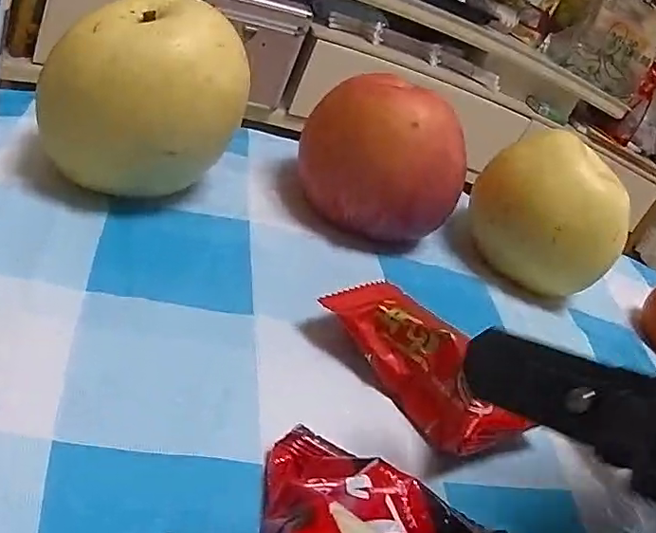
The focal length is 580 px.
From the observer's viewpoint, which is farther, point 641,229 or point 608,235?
point 641,229

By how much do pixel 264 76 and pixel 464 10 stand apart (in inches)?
18.55

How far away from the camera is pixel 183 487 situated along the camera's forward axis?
130mm

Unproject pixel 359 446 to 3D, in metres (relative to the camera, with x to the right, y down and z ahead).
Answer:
(0.009, 0.051, 0.161)

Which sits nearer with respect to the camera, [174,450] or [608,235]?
[174,450]

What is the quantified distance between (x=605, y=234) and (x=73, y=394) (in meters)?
0.228

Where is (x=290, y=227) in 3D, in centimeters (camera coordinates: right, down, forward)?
(-1.5, -1.6, 24.0)

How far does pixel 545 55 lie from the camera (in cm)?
135.2

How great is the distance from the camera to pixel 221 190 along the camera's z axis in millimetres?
244

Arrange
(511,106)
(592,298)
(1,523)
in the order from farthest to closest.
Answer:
(511,106) → (592,298) → (1,523)

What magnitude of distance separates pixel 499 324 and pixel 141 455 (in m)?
0.164

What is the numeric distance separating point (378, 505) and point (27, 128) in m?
0.223

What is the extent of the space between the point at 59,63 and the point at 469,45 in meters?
1.262

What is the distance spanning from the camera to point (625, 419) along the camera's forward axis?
0.307ft

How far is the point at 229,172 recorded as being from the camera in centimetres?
25.9

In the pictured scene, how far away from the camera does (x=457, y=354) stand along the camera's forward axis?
172 mm

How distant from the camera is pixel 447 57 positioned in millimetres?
1271

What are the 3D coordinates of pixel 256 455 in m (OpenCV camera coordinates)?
(-0.019, 0.049, 0.146)

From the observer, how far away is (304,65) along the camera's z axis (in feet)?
3.854

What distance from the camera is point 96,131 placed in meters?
0.186

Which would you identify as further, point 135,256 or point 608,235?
point 608,235

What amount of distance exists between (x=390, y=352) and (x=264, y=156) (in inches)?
5.48

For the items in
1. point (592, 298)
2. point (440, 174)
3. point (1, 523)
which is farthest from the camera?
point (592, 298)
